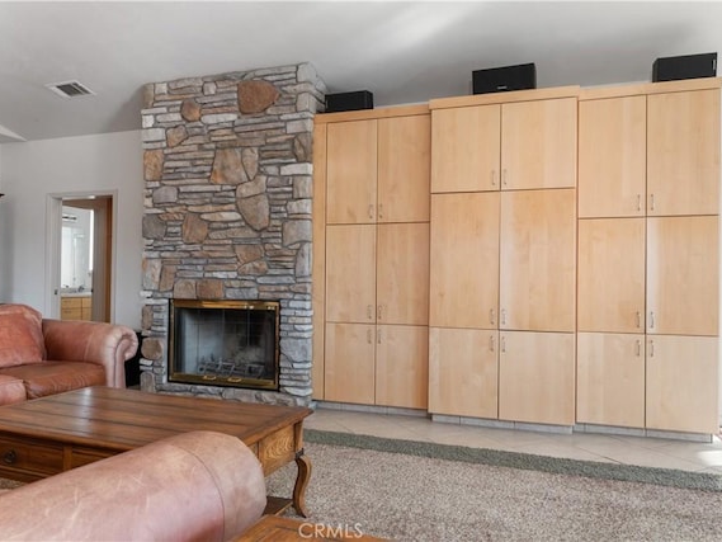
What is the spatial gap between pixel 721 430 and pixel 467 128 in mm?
2893

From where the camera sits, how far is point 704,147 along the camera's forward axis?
3201mm

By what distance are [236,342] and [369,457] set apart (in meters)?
1.90

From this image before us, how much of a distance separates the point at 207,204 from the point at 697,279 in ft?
12.6

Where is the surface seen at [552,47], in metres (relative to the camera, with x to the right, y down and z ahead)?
(1.42, -1.65, 3.58)

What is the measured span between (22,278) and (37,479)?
487 cm

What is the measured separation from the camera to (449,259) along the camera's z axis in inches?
145

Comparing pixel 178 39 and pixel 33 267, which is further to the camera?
pixel 33 267

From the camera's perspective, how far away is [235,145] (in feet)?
14.0

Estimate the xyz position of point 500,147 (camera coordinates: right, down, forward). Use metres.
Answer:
(1.02, -0.90, 3.55)

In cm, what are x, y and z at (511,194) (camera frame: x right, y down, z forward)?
(110, -55, 352)

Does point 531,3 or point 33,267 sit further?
point 33,267

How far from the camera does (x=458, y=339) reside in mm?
3644

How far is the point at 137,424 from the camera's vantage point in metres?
2.07

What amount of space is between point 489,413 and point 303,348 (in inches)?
60.3

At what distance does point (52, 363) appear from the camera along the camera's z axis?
138 inches

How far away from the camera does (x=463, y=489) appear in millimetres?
2498

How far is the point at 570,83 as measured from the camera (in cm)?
398

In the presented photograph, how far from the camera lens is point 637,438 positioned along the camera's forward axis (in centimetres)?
331

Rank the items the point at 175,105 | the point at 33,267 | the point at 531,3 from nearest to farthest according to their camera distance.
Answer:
the point at 531,3, the point at 175,105, the point at 33,267

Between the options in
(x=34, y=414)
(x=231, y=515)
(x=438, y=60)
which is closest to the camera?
(x=231, y=515)

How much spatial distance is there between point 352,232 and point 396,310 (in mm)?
734

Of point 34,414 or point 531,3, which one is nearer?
point 34,414
